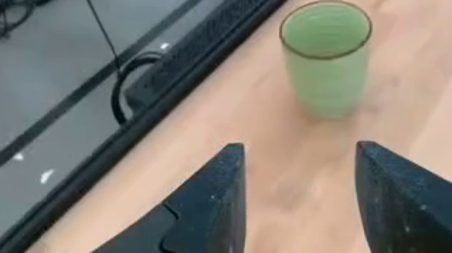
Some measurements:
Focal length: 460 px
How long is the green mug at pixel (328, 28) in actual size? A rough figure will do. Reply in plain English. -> At its longest, the green mug at pixel (328, 28) measures roughly 12 cm.
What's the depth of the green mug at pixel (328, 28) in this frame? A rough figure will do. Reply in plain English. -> The estimated depth of the green mug at pixel (328, 28) from the camera is 48 cm.
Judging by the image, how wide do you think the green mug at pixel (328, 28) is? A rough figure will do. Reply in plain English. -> Width-wise, the green mug at pixel (328, 28) comes in at 8 cm.
